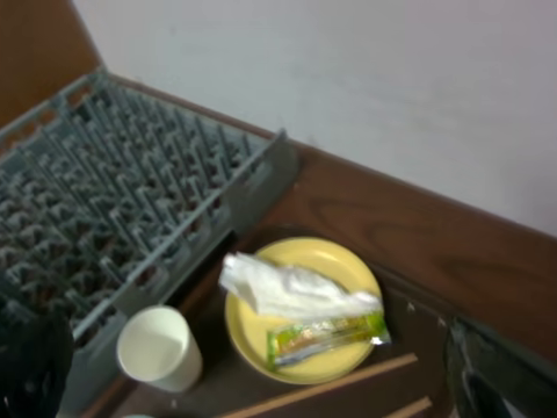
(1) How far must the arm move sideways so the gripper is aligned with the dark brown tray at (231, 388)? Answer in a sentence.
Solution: I'd say 2.6 cm to the left.
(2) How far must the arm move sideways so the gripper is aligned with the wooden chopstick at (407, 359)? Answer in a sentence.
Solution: I'd say 16.6 cm to the right.
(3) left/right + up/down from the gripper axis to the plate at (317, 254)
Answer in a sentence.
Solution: Go 8.3 cm to the right and 19.4 cm down.
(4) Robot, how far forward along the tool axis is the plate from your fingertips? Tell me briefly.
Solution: 35.8 cm more.
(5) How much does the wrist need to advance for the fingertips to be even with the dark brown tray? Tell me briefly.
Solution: About 22.7 cm.
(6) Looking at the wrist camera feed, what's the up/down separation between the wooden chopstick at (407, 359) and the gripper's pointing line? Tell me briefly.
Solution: Around 24.7 cm down, I think.
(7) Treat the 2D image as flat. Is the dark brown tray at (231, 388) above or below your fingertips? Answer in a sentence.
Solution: The dark brown tray at (231, 388) appears below the fingertips in the 2D image.
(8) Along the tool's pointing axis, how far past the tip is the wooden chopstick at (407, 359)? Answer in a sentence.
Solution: The wooden chopstick at (407, 359) is 23.0 cm ahead.
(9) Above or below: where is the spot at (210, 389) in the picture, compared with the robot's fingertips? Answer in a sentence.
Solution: In the picture, the spot at (210, 389) is below the robot's fingertips.
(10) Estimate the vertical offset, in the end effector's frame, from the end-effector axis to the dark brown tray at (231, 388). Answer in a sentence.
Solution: It's 28.9 cm down.
